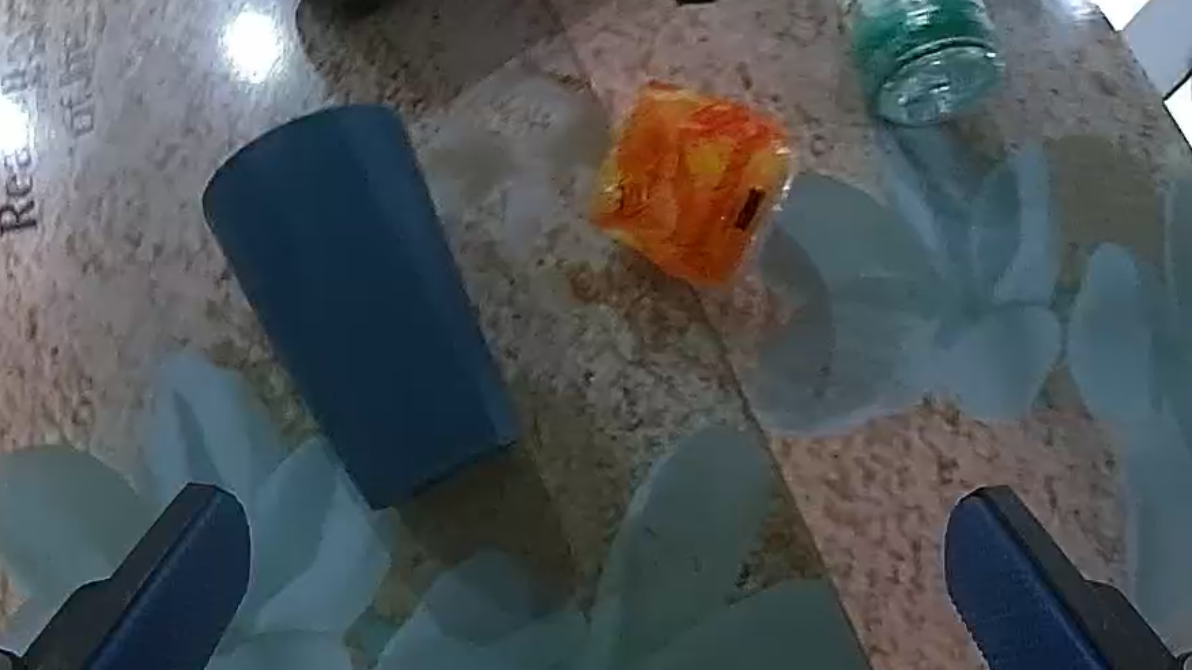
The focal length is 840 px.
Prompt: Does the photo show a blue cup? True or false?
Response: true

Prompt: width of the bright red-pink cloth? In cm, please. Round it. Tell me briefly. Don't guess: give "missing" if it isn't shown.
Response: missing

